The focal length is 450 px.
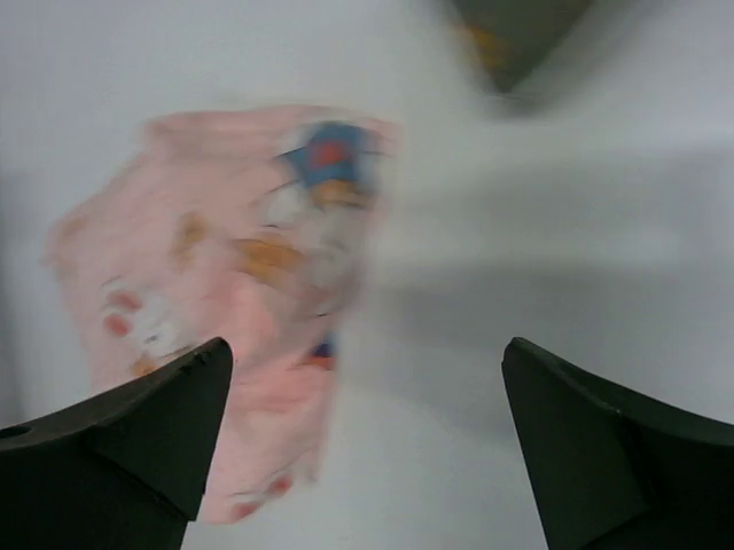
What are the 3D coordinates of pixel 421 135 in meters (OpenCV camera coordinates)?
(0.024, -0.070, 0.222)

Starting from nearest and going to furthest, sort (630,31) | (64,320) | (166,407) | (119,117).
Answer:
1. (166,407)
2. (630,31)
3. (119,117)
4. (64,320)

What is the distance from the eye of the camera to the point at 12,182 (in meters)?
0.494

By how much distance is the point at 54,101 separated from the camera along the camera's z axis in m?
0.414

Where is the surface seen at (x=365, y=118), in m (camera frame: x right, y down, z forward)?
(-0.004, -0.084, 0.237)

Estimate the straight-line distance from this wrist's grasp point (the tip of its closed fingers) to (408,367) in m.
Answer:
0.103

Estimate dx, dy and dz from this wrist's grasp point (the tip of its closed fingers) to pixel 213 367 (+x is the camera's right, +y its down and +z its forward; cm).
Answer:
(-4.4, 0.3, -1.8)

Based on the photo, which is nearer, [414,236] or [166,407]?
[166,407]

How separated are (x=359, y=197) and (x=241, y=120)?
10.2 centimetres

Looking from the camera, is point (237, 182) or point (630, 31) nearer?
point (630, 31)

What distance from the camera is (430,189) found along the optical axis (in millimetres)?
224

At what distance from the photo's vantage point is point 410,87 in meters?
0.221

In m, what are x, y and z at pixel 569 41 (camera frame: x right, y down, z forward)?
(0.080, -0.096, 0.181)

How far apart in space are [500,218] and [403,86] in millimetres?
82

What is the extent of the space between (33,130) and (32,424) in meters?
0.491

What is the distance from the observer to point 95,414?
0.277 feet

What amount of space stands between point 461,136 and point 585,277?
0.085m

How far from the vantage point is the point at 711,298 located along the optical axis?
0.550 ft

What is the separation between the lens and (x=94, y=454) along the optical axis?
0.244ft

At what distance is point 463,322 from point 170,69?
26.9 centimetres

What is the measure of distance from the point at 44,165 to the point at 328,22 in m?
0.367

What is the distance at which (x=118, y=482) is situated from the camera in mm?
81

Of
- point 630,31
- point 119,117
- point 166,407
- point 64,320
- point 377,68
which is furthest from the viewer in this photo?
point 64,320

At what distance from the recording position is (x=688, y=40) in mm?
160

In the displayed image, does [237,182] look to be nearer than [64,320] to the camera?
Yes

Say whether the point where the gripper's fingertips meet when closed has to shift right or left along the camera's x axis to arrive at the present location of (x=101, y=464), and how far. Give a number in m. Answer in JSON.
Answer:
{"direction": "left", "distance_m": 0.044}

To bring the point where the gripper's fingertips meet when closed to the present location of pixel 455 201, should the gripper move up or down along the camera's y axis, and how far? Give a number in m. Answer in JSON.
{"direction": "up", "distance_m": 0.060}
